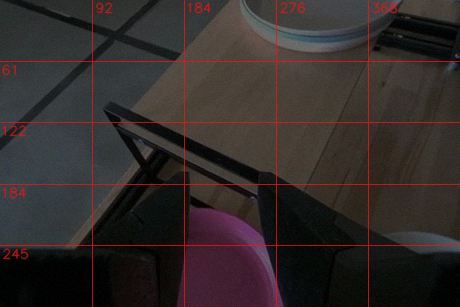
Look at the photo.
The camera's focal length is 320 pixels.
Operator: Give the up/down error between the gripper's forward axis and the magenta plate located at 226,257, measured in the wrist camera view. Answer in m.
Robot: 0.22 down
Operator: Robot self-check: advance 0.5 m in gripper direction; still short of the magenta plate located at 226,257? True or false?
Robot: False
